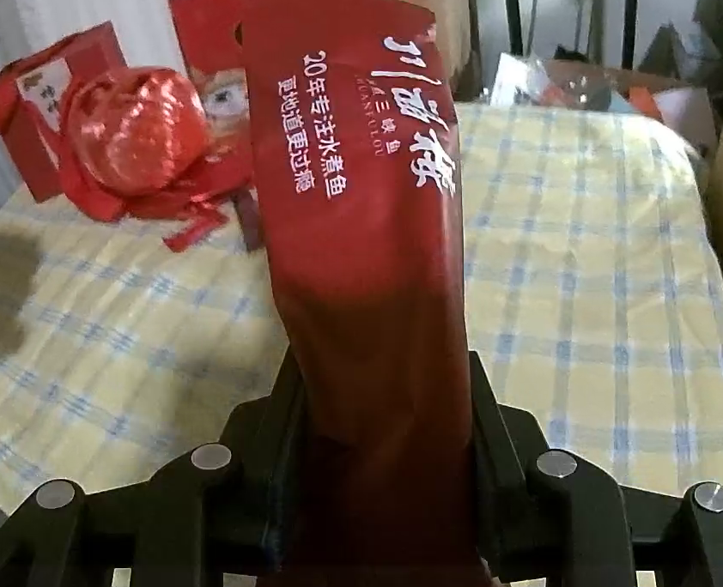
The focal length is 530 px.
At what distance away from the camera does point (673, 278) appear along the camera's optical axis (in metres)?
0.260

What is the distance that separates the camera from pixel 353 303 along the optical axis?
4.05 inches

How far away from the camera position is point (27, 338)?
0.301m

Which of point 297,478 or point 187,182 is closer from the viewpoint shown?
point 297,478

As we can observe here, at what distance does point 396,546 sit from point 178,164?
346 millimetres

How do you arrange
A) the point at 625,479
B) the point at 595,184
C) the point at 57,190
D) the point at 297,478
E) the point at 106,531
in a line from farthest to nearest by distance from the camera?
the point at 57,190, the point at 595,184, the point at 625,479, the point at 297,478, the point at 106,531

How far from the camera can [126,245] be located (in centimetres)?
35.5

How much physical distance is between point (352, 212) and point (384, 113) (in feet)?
0.076

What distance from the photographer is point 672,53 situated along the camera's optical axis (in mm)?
824

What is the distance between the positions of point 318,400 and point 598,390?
0.566 feet

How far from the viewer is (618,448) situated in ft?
0.671

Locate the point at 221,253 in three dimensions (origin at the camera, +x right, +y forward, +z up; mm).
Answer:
(-91, 334, 25)

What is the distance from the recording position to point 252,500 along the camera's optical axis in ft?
0.259

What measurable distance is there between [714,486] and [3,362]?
0.364 metres

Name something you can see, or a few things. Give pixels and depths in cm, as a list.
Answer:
- long red packet (366, 202): 10.3 cm
- yellow-and-blue checked cloth (568, 254): 28.9 cm

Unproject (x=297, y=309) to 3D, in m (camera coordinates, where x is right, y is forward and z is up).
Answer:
(-0.013, 0.106, -0.003)

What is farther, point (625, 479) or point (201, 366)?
point (201, 366)

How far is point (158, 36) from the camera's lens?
641mm
